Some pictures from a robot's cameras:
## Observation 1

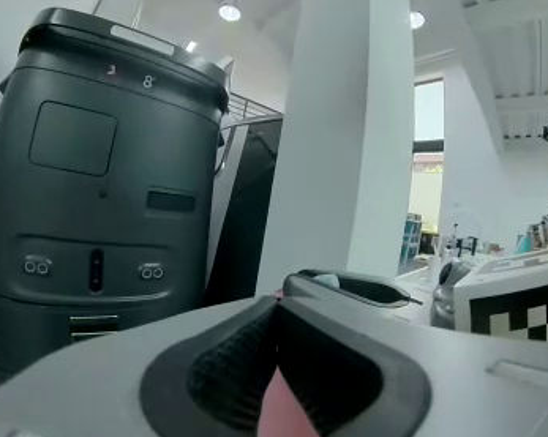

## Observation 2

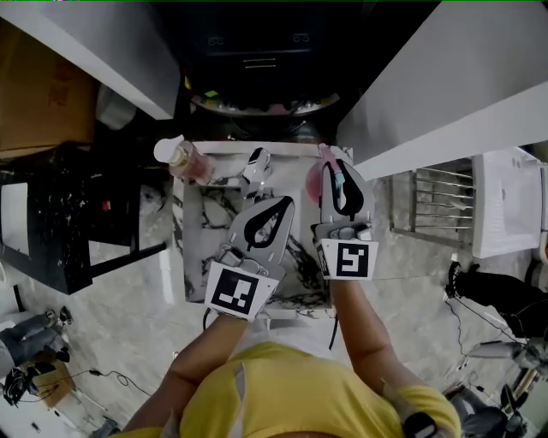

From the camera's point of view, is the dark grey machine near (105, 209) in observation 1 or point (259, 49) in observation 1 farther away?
point (259, 49) in observation 1
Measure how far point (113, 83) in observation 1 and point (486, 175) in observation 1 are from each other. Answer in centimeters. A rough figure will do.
574
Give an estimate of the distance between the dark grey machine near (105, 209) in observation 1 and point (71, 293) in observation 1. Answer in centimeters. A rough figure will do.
18
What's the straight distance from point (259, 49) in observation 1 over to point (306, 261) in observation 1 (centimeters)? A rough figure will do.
635
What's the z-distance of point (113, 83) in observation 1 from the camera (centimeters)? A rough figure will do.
37
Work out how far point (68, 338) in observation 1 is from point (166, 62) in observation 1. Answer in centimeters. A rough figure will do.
60
